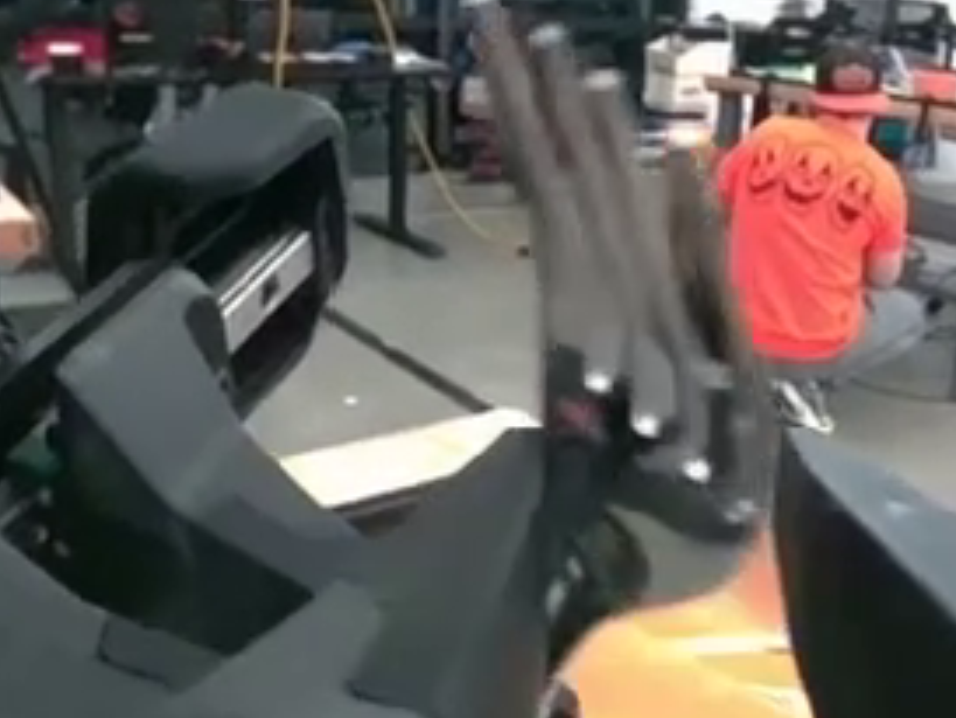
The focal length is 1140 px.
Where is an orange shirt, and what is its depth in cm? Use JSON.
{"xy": [807, 180], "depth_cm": 271.6}
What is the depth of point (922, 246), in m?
3.76
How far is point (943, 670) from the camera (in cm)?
7.0
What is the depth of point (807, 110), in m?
3.38
